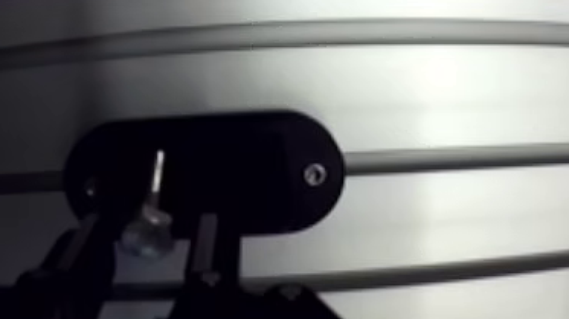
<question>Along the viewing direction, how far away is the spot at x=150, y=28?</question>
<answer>20.3 centimetres.</answer>
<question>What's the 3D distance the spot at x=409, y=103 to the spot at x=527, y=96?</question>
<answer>5.0 centimetres.</answer>
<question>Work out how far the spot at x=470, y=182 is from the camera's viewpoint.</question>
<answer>22.8 centimetres.</answer>
